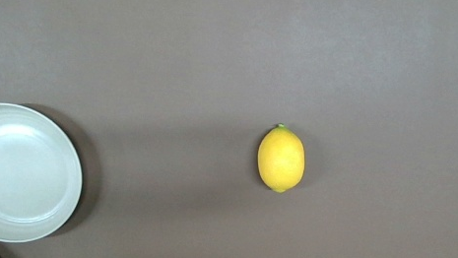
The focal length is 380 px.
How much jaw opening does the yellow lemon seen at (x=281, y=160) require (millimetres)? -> About 74 millimetres.
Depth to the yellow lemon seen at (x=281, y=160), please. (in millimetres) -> About 495 millimetres.
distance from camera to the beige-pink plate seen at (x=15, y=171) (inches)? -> About 21.1 inches.
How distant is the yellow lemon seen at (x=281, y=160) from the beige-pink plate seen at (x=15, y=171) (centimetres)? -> About 38.1 centimetres.
